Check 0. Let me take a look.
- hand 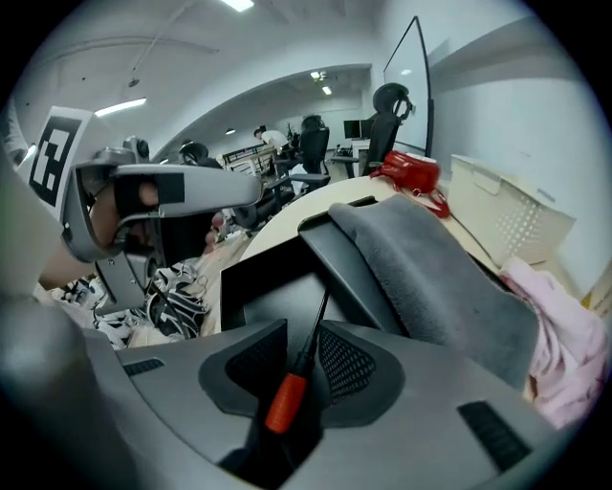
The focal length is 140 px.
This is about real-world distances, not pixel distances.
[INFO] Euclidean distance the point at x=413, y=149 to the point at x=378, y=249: 1.257 meters
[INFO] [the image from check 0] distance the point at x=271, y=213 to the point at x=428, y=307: 1.257 meters
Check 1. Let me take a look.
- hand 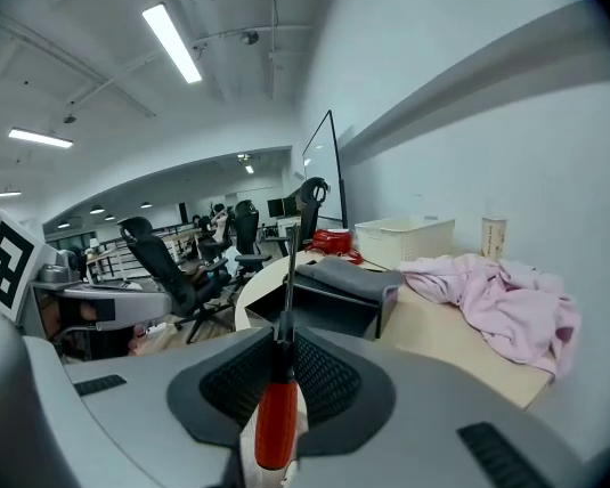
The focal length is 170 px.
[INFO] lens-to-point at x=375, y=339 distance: 0.283 meters
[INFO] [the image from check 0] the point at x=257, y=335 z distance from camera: 0.074 meters
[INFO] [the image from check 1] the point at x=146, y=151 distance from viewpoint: 2.334 meters
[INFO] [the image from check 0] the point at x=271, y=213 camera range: 1.222 meters
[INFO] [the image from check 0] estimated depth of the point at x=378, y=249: 0.122 meters
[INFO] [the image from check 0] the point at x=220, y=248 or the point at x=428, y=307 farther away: the point at x=220, y=248
